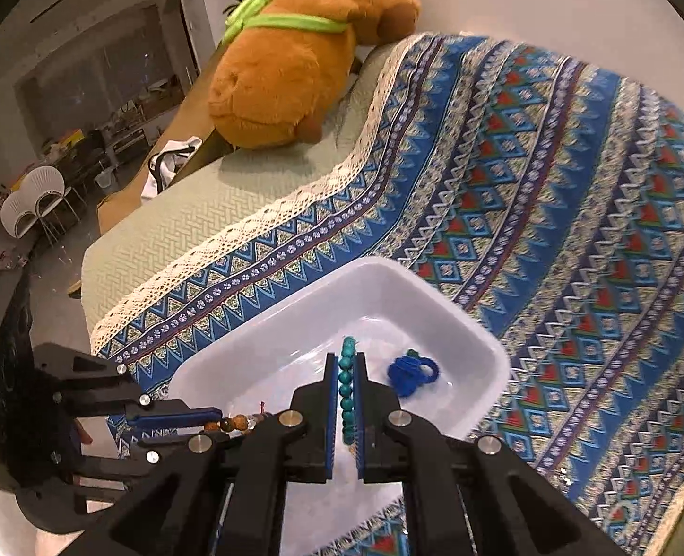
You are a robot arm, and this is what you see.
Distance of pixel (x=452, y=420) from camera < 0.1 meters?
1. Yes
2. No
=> 2. No
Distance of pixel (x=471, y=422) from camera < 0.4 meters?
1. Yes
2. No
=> 1. Yes
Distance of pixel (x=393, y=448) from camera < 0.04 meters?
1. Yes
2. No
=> 2. No
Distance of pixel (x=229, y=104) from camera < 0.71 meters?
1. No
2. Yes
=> 2. Yes
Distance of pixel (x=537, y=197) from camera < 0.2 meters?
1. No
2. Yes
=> 1. No
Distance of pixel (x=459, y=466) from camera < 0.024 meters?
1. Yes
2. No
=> 2. No
